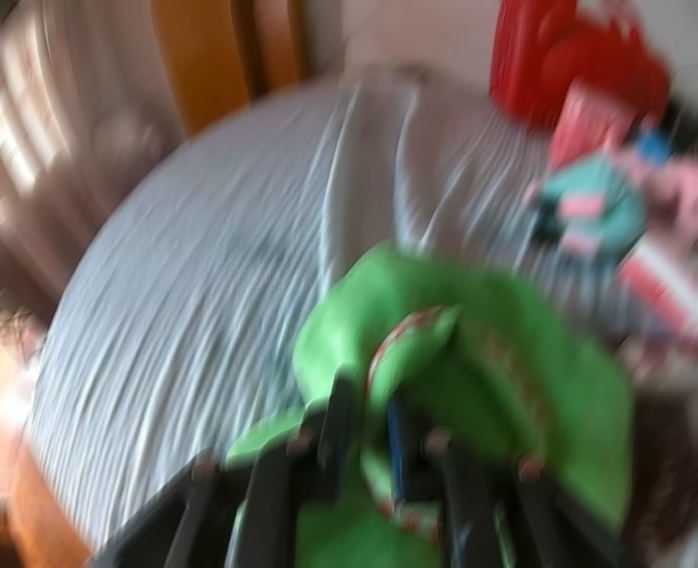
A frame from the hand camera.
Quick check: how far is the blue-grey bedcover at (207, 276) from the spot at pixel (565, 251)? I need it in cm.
It's about 31.3 centimeters.
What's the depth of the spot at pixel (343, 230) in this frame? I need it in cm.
24.8 centimeters or so.
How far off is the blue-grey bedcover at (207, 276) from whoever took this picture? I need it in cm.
23.9 centimeters from the camera.
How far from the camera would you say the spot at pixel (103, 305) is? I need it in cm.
It's roughly 23.5 centimeters from the lens.
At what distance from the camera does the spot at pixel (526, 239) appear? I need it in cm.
I'd estimate 23.4 centimeters.
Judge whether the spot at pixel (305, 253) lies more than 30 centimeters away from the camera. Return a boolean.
False
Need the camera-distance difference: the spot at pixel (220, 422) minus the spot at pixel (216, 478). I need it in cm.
by 10.6 centimeters
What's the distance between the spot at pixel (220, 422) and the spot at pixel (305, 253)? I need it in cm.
About 14.1 centimeters apart.
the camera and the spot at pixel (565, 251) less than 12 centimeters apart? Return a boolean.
False
